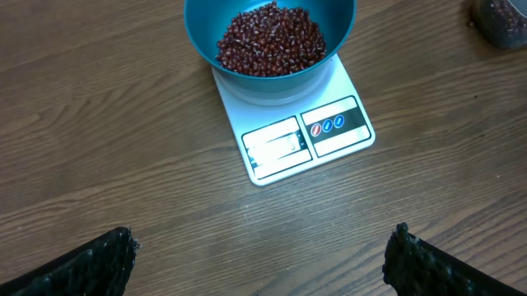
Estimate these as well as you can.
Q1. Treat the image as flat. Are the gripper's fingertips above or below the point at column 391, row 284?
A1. above

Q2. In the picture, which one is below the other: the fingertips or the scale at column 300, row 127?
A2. the fingertips

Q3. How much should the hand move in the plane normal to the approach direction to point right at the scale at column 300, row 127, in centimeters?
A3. right 4.2, down 4.2

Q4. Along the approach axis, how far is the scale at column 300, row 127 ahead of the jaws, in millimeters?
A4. 217

